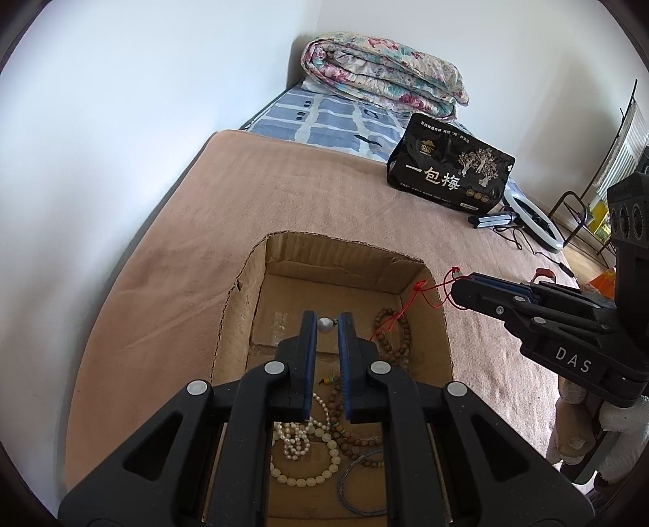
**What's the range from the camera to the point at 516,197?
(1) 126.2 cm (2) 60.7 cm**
(2) 60.7 cm

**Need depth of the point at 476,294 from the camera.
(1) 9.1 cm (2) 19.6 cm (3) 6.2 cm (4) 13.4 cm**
(4) 13.4 cm

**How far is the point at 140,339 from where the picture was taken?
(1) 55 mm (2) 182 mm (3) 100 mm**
(2) 182 mm

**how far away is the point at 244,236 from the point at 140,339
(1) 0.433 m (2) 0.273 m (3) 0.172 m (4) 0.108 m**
(3) 0.172 m

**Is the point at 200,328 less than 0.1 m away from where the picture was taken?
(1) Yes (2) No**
(2) No

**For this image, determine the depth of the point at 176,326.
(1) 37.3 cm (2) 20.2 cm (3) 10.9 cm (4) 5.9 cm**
(2) 20.2 cm

